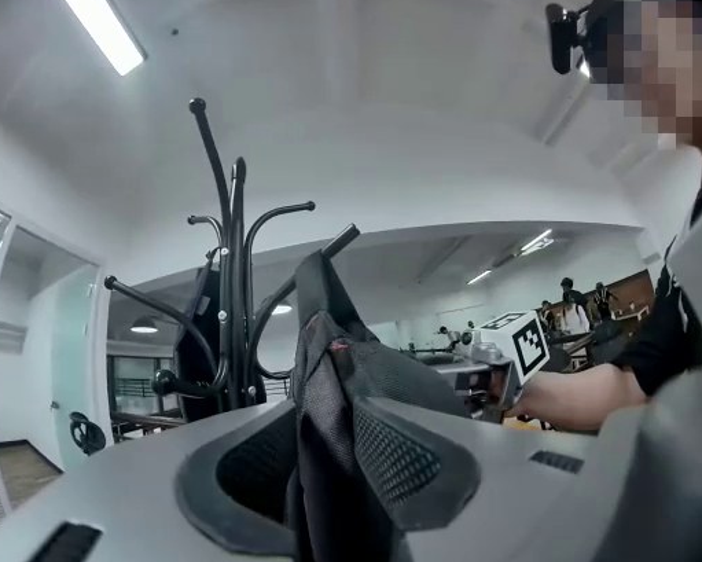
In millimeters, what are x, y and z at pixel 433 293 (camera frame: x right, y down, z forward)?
(3076, 432, 7523)

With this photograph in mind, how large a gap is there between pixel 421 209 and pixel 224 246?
5.446 feet

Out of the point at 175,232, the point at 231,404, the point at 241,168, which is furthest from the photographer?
the point at 175,232

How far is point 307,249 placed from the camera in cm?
151.1

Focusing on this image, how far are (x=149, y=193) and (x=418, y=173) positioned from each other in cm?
292.5

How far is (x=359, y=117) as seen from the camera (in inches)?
76.43

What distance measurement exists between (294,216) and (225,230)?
1.37 m

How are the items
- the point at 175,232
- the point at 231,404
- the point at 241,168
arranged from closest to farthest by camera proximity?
1. the point at 231,404
2. the point at 241,168
3. the point at 175,232

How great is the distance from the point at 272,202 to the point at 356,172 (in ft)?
2.50

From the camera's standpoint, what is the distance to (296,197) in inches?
63.21

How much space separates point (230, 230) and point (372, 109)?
8.438ft

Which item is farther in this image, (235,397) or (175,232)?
(175,232)

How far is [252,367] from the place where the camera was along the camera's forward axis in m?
0.23

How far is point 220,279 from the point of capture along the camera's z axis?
0.797 ft

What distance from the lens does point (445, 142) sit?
1940 millimetres

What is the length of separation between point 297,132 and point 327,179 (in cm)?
75.2

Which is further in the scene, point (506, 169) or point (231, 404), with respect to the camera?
point (506, 169)

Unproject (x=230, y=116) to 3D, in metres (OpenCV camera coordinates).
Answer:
(-1.173, -1.722, 1.610)

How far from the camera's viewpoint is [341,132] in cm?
186.4

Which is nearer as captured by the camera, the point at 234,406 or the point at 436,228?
the point at 234,406

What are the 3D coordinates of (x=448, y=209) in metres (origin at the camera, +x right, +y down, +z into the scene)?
(0.830, -0.610, 1.666)

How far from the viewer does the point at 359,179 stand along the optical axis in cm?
169.2

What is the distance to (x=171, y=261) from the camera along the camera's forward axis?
56.14 inches
